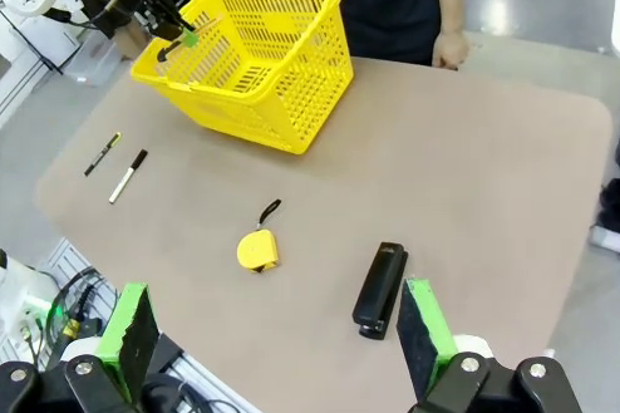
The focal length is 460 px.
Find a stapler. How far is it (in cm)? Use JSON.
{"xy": [380, 288], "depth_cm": 51.1}
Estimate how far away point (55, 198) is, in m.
1.035
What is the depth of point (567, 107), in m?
0.571
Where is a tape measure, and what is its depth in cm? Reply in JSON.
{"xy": [257, 250], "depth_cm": 65.2}
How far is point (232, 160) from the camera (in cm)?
82.8
